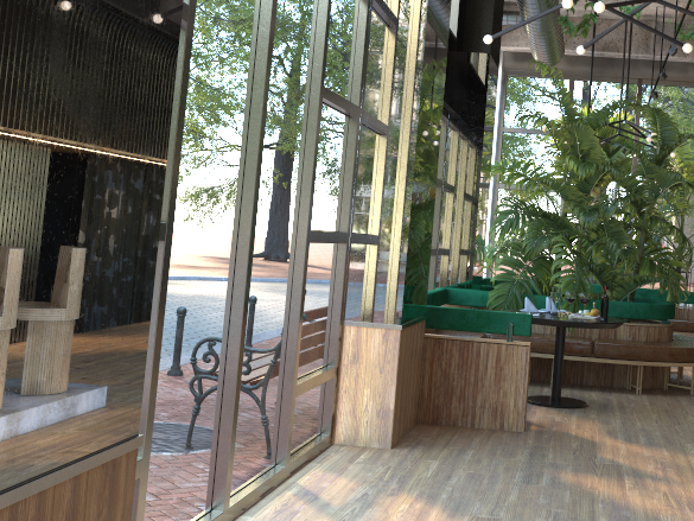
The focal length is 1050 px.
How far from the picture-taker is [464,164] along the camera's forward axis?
1073cm

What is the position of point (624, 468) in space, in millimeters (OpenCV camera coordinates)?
(1743, 1308, 6598)

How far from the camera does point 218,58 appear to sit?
4.50 meters

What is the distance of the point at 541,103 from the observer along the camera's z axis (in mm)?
14714

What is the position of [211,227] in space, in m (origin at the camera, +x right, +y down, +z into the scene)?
(-0.57, -0.15, 4.64)

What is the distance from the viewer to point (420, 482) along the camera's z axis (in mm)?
5999

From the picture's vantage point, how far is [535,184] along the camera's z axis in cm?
1154

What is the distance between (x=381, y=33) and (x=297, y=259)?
1804 mm

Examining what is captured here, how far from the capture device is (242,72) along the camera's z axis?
189 inches

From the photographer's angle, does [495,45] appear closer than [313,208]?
No

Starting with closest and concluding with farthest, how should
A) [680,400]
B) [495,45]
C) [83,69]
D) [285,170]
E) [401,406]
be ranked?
1. [83,69]
2. [285,170]
3. [401,406]
4. [680,400]
5. [495,45]

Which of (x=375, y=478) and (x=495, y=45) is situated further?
(x=495, y=45)

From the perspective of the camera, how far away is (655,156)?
1081cm

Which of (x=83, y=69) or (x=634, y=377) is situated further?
(x=634, y=377)

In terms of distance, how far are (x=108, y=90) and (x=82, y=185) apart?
0.24 metres

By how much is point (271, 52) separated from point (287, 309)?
5.02 ft

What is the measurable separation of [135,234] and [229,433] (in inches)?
90.8

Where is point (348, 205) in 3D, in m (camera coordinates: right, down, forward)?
(0.01, -0.35, 6.84)

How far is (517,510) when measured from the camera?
5.47 m

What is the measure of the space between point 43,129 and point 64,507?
2.93ft

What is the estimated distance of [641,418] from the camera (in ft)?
28.0

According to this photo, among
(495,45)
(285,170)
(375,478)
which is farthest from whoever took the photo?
(495,45)

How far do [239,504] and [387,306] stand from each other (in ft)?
6.57
